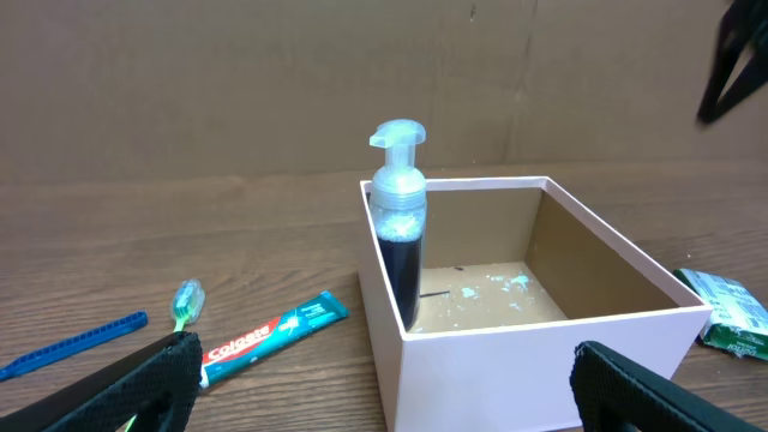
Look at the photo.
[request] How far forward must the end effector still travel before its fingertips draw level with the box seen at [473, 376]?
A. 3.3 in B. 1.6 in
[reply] A
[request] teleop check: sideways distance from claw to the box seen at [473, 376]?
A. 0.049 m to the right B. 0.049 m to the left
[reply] A
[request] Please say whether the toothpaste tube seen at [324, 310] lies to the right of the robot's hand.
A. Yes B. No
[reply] B
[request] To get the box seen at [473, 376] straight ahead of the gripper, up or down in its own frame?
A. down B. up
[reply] A
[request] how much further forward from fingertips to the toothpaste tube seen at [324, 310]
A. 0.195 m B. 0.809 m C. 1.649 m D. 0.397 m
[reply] A
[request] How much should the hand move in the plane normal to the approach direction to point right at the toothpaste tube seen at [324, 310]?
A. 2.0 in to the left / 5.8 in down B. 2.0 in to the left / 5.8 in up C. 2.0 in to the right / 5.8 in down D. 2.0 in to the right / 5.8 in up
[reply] A
